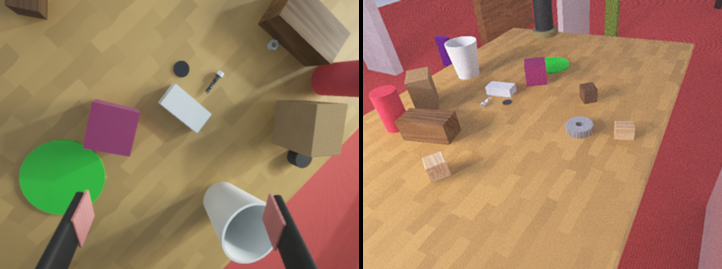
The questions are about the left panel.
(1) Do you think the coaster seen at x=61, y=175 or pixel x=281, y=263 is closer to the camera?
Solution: coaster seen at x=61, y=175
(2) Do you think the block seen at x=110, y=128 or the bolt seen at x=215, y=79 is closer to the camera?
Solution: block
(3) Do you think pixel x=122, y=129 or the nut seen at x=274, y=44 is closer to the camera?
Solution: pixel x=122, y=129
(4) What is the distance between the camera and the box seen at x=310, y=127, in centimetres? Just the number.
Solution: 29.9
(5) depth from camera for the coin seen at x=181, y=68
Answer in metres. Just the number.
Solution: 0.311
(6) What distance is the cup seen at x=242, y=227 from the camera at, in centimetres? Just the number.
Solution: 33.8
